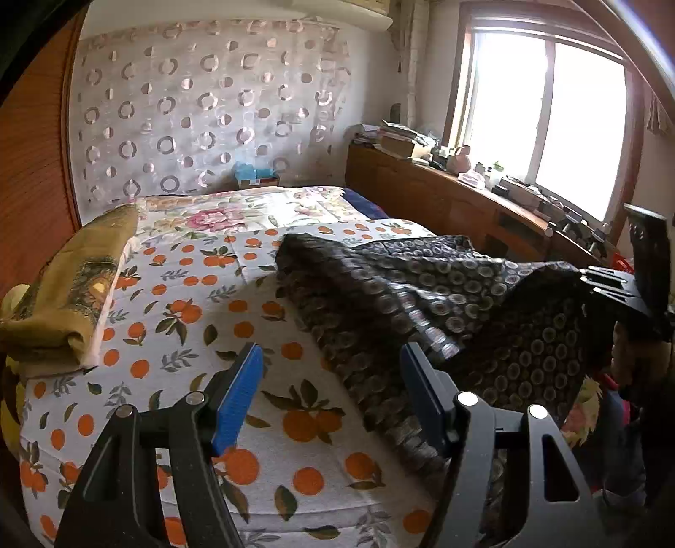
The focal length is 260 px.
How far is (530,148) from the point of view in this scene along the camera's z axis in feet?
3.76

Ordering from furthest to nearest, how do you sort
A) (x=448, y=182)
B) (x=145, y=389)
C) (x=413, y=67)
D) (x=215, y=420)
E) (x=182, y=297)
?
1. (x=413, y=67)
2. (x=448, y=182)
3. (x=182, y=297)
4. (x=145, y=389)
5. (x=215, y=420)

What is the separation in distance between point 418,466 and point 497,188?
167.3 centimetres

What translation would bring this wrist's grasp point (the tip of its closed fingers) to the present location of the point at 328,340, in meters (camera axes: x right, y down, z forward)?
(-0.002, 0.014, 0.093)

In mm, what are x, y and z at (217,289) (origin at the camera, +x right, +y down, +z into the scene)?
(-128, 5, 277)

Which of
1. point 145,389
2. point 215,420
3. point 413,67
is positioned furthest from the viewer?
point 413,67

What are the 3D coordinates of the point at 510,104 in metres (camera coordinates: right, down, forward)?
(1.224, -1.227, 1.133)

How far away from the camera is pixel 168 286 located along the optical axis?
0.27 metres

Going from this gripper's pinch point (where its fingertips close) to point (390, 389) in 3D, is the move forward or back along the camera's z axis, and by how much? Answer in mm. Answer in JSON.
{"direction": "forward", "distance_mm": 45}

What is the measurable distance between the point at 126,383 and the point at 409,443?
0.23 metres

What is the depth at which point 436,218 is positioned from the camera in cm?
147.6

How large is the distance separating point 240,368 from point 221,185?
6.513 ft

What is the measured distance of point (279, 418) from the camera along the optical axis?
0.17 m

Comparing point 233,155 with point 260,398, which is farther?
point 233,155

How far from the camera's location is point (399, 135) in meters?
1.55

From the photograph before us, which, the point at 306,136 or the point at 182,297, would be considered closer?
the point at 182,297

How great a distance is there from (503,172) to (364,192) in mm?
1089

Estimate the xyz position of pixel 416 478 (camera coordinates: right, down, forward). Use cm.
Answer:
(6.1, 13.8, 14.1)

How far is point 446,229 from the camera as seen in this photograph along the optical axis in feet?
4.69

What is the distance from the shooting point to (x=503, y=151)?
1.32m

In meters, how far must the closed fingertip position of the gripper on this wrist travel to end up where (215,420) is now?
0.07

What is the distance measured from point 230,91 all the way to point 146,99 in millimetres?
624

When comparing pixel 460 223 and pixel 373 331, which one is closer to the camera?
pixel 373 331

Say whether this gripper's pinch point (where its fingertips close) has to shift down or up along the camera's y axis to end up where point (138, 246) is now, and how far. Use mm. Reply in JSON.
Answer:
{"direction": "up", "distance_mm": 95}

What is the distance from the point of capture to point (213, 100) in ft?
4.41

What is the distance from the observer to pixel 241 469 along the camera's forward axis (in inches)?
5.31

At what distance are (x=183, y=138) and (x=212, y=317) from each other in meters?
1.81
